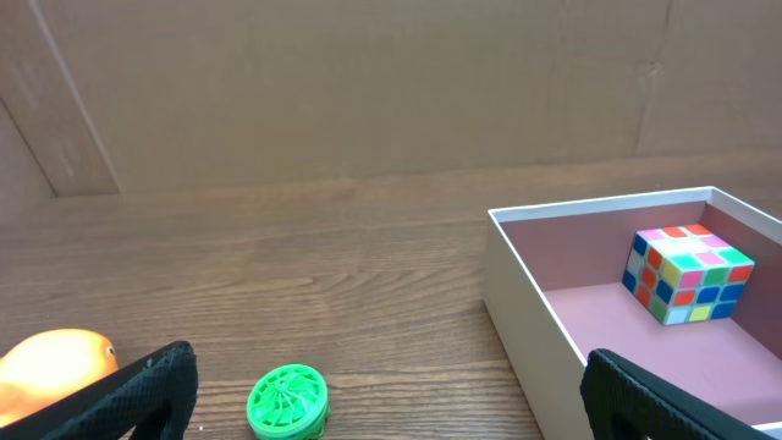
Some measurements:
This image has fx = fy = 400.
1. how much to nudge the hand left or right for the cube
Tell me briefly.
Looks like 8.5 inches right.
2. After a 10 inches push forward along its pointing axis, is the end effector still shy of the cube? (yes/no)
No
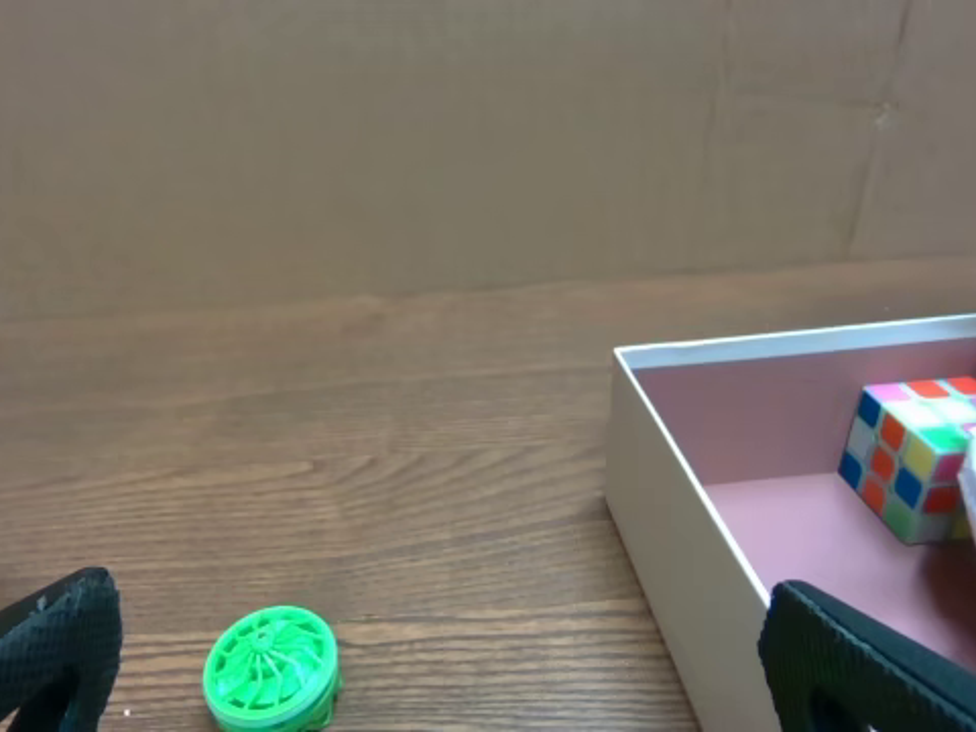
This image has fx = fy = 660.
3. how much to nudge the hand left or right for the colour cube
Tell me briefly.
Looks like 8.6 inches right.
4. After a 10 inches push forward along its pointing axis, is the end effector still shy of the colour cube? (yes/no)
No
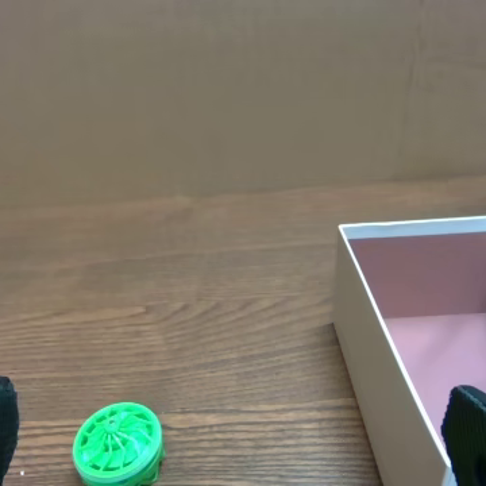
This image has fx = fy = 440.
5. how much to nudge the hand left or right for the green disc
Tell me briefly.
Looks like 2.6 inches left.
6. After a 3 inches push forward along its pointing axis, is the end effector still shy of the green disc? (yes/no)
Yes
